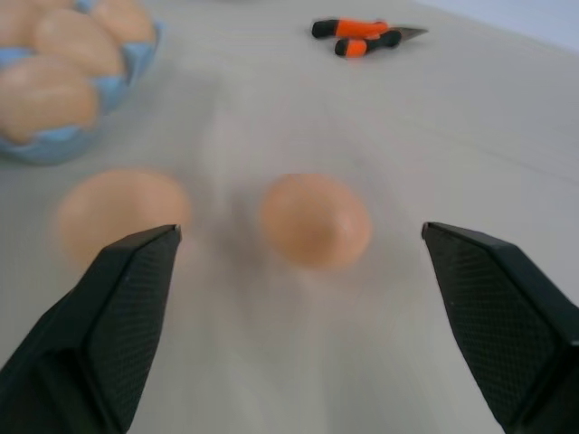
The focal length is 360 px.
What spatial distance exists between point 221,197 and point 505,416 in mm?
134

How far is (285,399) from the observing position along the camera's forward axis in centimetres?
11.8

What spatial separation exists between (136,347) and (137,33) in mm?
180

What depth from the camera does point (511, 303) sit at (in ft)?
0.218

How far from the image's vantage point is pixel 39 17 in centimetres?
17.0

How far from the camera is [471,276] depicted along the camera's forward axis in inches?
3.13

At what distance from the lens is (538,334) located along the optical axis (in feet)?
0.198

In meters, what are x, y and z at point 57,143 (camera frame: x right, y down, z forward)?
(-0.101, -0.033, 0.157)

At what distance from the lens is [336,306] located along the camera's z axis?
0.141 metres

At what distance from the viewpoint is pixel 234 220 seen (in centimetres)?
16.1

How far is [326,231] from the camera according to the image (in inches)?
5.14

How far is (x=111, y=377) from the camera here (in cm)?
6.3

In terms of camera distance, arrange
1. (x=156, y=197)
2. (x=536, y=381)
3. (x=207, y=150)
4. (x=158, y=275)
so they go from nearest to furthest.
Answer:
(x=536, y=381)
(x=158, y=275)
(x=156, y=197)
(x=207, y=150)

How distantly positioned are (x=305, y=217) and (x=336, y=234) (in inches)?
0.51

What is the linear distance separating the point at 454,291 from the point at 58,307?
0.281 feet

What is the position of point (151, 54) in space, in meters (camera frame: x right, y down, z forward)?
(-0.077, -0.093, 0.203)

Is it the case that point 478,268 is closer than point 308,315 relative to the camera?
Yes

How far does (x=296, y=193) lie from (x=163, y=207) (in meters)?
0.050

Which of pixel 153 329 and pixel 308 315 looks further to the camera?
pixel 308 315

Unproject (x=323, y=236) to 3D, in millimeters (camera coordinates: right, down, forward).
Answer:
(14, 7, 130)

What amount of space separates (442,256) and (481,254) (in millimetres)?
19

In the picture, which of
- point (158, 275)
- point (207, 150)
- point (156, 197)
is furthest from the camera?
point (207, 150)
